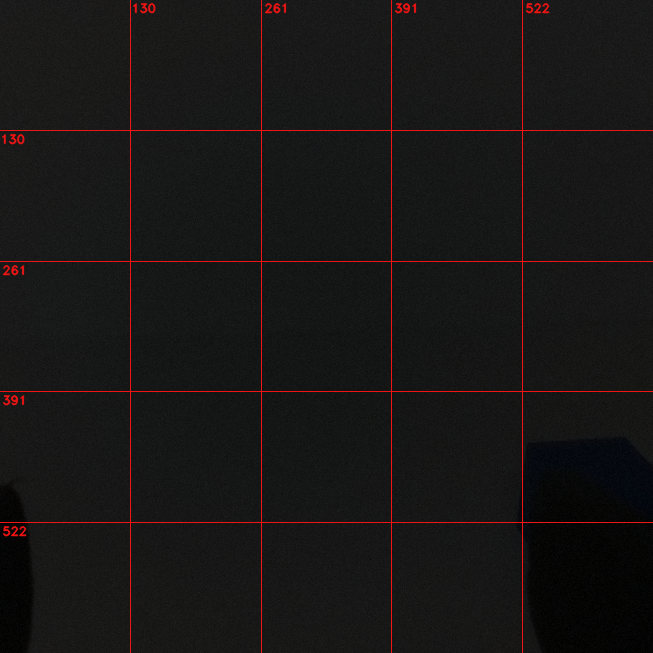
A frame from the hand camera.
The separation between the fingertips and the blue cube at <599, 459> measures 31.8 cm.
